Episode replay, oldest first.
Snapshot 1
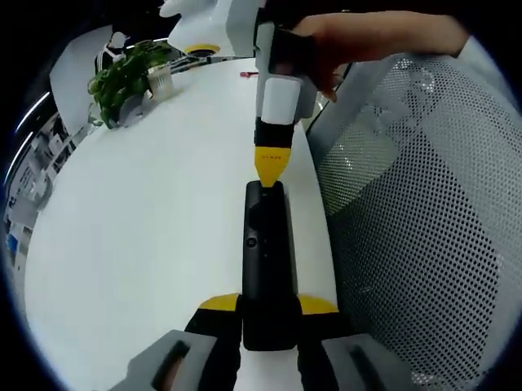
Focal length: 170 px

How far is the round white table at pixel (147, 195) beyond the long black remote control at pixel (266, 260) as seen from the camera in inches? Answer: 2.7 in
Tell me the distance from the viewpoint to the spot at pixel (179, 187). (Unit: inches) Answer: 7.6 in
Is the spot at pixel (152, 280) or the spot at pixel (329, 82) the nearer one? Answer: the spot at pixel (329, 82)
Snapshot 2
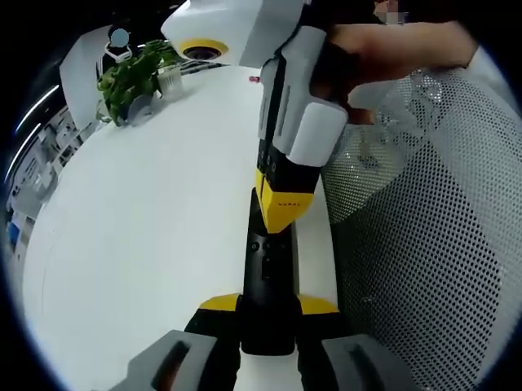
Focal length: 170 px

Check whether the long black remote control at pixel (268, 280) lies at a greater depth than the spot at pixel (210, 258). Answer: no
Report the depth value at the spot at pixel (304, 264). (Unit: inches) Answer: 5.5 in
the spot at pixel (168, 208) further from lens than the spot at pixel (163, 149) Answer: no
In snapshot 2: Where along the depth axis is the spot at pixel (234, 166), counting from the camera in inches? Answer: 8.6 in
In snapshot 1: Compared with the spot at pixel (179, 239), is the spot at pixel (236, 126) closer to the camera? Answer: no
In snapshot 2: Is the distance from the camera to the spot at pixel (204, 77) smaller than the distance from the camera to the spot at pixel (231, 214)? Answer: no
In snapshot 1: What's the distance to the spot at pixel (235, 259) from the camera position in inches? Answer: 5.7 in
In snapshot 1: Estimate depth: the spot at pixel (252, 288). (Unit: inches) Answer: 4.3 in
